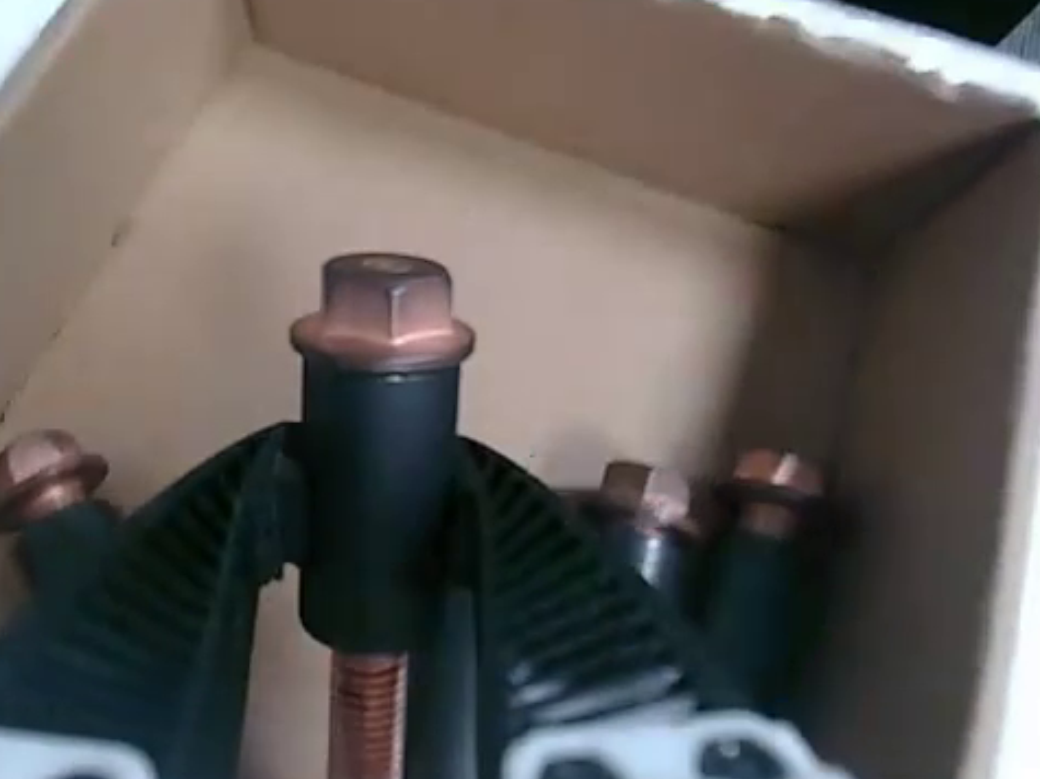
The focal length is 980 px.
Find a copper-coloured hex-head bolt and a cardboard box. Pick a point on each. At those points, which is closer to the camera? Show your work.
Copper-coloured hex-head bolt: pixel (42, 471), depth ≈ 16.3 cm
Cardboard box: pixel (723, 230), depth ≈ 21.1 cm
Depths: 16.3 < 21.1
Answer: copper-coloured hex-head bolt
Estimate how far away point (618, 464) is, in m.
0.171
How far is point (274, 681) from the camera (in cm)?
16.6
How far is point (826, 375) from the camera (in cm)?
19.5
